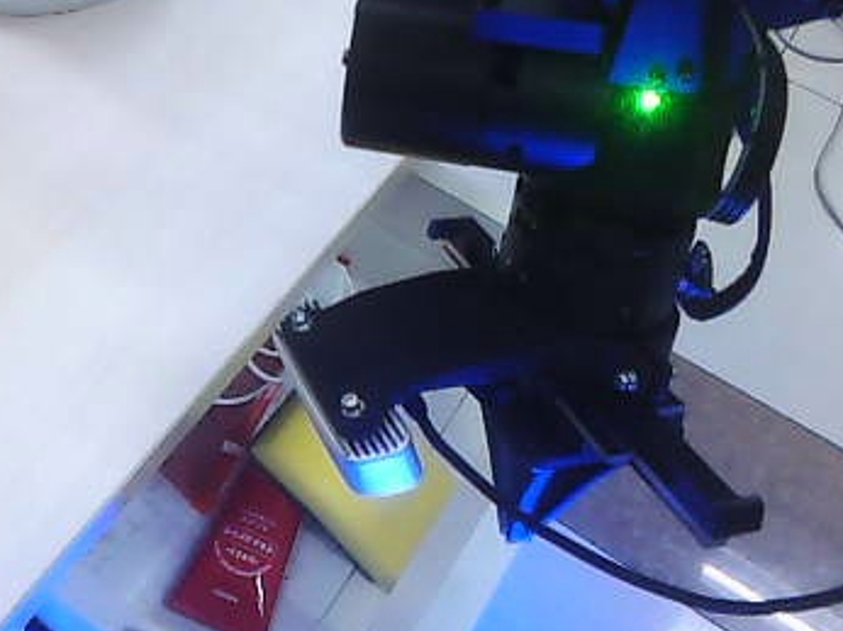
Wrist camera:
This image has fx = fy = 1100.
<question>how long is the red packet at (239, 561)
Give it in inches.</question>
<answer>3.2 inches</answer>
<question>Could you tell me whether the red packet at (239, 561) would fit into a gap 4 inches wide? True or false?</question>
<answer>True</answer>
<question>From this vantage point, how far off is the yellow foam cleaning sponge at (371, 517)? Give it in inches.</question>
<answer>23.3 inches</answer>
